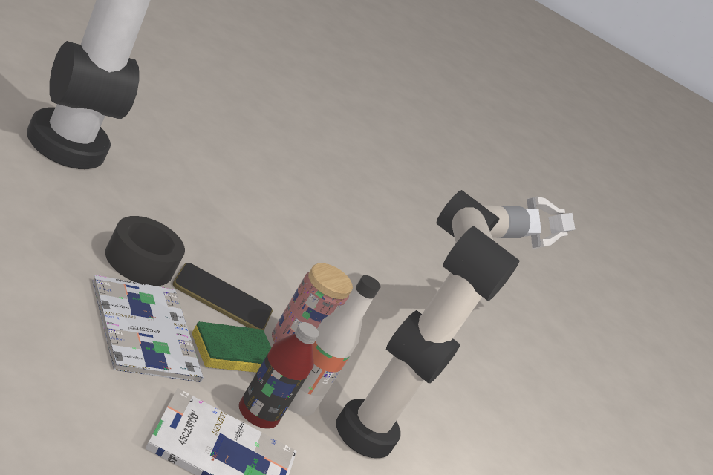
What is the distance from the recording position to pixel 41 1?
236.1 cm

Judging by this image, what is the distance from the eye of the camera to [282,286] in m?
1.925

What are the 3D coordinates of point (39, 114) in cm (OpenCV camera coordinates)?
(-52.7, -20.4, 192.3)

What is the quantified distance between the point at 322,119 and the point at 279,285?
737 mm

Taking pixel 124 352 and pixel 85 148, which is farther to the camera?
pixel 85 148

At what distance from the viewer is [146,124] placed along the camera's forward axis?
2.155 m

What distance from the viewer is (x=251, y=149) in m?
2.281

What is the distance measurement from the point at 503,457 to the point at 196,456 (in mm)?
572

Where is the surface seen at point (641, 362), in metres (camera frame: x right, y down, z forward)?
(0.581, 0.255, 2.359)

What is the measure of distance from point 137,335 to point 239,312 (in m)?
0.214

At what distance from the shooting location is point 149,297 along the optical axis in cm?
170.1

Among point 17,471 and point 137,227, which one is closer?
point 17,471

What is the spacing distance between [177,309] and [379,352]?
1.213 ft

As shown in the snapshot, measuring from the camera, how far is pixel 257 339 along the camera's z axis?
1723 mm

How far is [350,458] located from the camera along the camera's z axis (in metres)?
1.643

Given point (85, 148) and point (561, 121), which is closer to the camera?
point (85, 148)

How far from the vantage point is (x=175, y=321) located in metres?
1.685
